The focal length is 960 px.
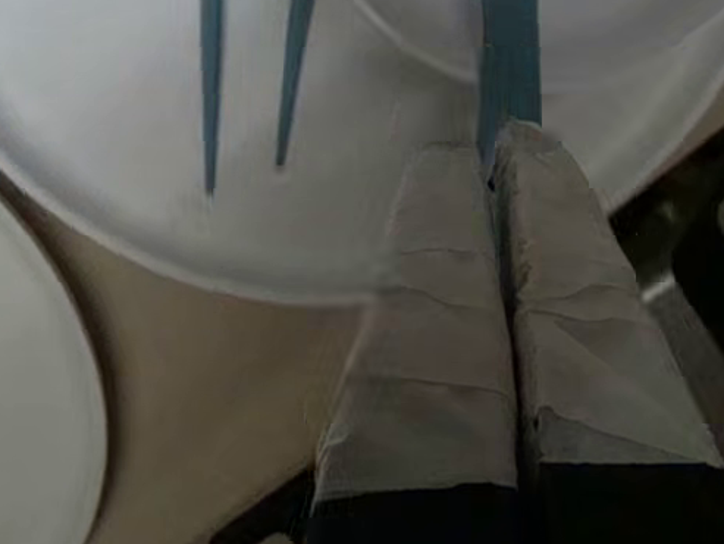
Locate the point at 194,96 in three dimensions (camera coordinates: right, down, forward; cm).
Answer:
(-4.5, -4.7, 25.7)

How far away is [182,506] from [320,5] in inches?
6.95

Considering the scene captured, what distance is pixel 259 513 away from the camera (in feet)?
1.093

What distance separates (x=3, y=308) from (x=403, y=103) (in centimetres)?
13.0

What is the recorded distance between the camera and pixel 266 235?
27.9cm

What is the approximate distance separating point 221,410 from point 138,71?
0.116m

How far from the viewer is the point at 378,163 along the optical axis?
0.274m

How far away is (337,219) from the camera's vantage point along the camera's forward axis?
0.280 meters

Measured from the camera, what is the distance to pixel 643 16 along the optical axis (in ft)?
0.757

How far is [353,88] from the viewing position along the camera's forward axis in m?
0.263

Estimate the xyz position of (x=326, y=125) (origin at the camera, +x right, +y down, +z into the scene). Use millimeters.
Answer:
(-9, -41, 266)

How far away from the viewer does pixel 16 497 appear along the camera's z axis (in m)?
0.315

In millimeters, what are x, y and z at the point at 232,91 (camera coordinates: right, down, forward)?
(-35, -49, 258)

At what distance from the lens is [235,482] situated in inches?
12.89

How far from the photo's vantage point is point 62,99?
0.837 ft
